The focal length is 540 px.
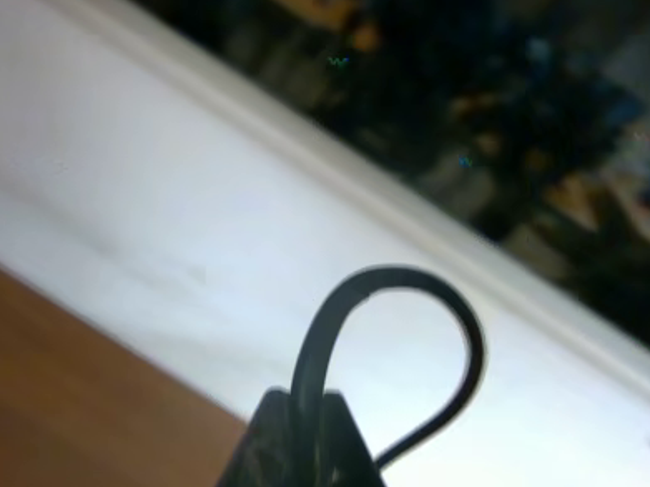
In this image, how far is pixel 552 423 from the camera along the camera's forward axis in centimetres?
62.9

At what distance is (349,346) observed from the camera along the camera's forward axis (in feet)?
2.10

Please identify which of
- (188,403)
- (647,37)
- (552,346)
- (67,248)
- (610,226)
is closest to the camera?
(552,346)

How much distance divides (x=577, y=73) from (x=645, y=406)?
1.94m

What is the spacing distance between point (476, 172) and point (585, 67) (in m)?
0.60

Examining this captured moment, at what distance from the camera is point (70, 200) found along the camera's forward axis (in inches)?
24.86

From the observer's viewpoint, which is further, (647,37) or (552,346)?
(647,37)

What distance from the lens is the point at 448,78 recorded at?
2295mm

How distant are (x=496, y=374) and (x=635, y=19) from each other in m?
2.03

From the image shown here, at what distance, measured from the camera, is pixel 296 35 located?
2.28m

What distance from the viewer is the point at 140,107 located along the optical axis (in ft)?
1.81

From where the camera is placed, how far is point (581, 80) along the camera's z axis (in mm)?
2195

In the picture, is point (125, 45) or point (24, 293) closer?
point (125, 45)

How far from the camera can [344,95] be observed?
238.3 cm

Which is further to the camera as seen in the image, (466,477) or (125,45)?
(466,477)

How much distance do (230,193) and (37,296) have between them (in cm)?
32.9

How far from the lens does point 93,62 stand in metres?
0.54

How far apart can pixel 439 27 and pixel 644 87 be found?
0.85m

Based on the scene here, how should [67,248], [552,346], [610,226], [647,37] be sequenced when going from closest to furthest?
1. [552,346]
2. [67,248]
3. [647,37]
4. [610,226]

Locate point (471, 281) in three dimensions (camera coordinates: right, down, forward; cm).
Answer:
(15.1, 3.9, 56.5)

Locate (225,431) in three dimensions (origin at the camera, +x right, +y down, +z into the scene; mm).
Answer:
(-133, 248, 716)

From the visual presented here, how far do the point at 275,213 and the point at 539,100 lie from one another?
2.02 m

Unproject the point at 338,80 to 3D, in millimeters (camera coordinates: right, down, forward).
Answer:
(56, -719, 2365)
